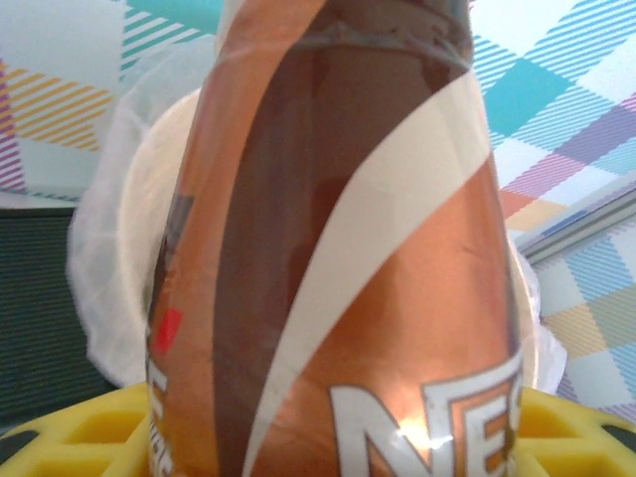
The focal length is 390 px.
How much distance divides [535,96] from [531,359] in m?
0.33

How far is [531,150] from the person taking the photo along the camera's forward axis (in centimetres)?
51.7

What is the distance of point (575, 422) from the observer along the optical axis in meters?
0.06

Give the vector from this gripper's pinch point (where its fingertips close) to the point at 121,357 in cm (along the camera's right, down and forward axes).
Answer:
(-7.7, 1.2, 6.2)

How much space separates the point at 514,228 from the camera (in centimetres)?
71.2

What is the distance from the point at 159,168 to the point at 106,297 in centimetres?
7.2

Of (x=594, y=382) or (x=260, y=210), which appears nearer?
(x=260, y=210)

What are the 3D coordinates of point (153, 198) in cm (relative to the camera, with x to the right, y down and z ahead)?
(-8.0, -2.1, 19.5)

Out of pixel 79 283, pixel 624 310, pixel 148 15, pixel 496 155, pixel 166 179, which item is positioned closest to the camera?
pixel 79 283

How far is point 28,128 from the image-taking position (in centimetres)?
37.9

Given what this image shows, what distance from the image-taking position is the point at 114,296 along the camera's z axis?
0.15m

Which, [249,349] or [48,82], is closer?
[249,349]

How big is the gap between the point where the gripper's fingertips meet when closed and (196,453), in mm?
44

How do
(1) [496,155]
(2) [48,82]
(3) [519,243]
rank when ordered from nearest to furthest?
(2) [48,82] < (1) [496,155] < (3) [519,243]

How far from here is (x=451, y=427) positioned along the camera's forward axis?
5.1cm

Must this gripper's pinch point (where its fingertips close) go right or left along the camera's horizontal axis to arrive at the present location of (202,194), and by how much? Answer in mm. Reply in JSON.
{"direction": "left", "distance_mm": 18}

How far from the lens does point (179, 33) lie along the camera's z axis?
0.32m

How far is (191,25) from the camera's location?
1.028 ft

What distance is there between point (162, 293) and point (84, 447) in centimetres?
2.5

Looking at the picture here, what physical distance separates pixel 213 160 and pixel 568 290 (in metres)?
0.86

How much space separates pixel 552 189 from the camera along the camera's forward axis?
613 millimetres

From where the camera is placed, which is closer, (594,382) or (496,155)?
(496,155)

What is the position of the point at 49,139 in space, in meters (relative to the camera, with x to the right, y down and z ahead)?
(-0.269, -0.102, 0.394)

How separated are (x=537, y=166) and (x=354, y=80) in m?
0.59

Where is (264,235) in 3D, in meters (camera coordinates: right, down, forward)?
(-0.007, -0.001, 0.054)

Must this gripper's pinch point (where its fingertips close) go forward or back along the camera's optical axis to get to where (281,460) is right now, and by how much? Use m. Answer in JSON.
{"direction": "back", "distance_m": 0.043}

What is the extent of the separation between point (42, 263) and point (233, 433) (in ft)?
1.26
